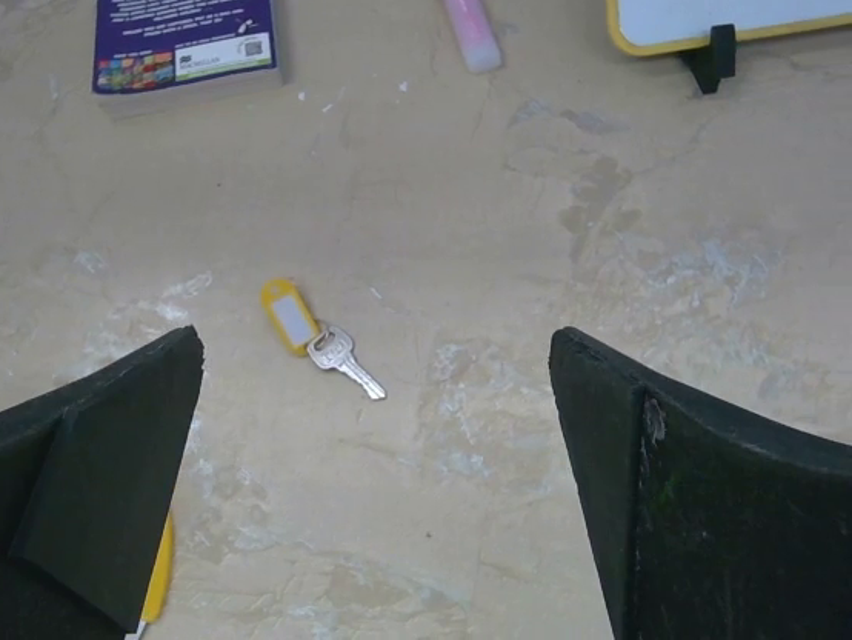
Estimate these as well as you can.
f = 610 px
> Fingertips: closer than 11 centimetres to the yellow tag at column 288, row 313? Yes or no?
No.
